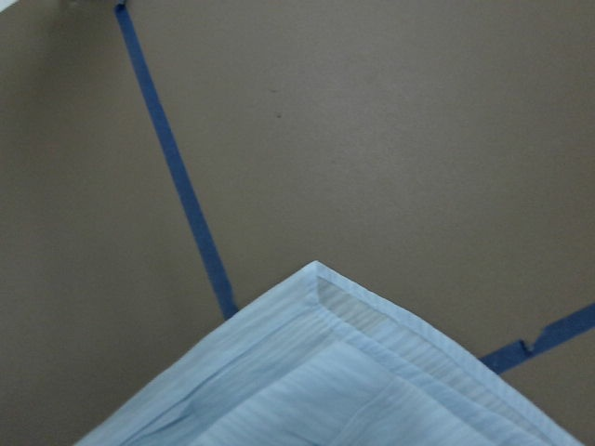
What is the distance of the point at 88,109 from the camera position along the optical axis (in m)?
0.307

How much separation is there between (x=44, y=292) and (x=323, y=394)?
17.6 centimetres

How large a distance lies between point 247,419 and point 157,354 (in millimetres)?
62

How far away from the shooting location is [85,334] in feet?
0.800

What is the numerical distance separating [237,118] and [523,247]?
0.617 feet

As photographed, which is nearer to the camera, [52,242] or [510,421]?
[510,421]

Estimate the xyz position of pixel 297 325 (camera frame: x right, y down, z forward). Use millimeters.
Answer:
(0, 55, 226)

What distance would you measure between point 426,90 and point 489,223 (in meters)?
0.095

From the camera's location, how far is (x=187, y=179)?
0.273 metres

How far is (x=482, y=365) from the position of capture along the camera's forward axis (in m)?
0.204

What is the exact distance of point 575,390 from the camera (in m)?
0.197

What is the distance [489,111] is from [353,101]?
0.082 meters

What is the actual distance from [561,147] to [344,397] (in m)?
0.184

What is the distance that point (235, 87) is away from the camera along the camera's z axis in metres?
0.294

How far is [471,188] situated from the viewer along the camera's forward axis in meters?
0.243

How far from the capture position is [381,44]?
290mm

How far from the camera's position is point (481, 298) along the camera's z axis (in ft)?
0.719

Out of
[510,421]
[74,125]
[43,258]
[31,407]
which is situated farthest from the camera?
[74,125]

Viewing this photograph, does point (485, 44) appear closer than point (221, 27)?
Yes

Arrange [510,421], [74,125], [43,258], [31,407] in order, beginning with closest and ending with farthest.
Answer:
1. [510,421]
2. [31,407]
3. [43,258]
4. [74,125]

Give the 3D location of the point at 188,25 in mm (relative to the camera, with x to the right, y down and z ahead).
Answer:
(-83, -148, 323)

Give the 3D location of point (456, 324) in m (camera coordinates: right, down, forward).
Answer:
(0.079, 0.052, 0.216)

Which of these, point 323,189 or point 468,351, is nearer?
point 468,351
